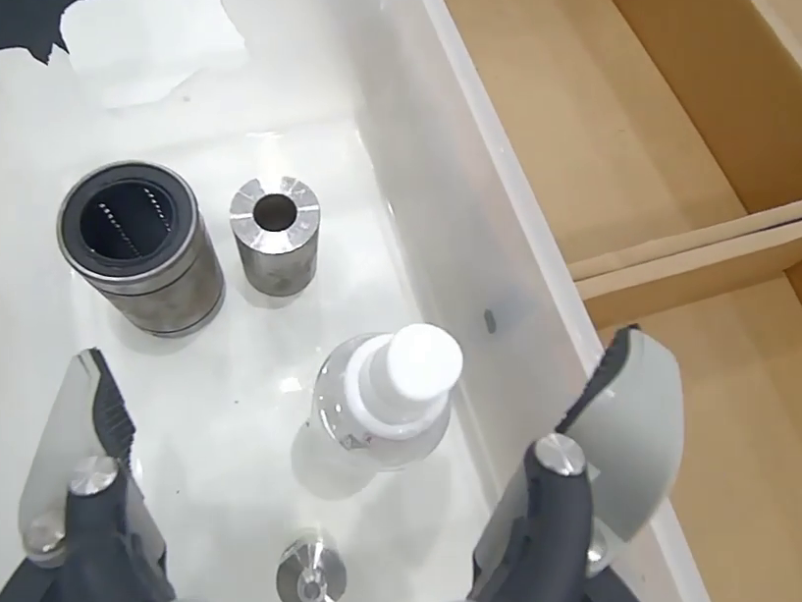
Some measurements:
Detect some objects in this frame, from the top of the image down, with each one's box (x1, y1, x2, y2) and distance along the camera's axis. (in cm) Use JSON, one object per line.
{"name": "silver metal cylinder", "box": [58, 162, 224, 337], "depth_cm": 20.2}
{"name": "silver metal cylinder", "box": [230, 177, 320, 297], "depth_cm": 20.7}

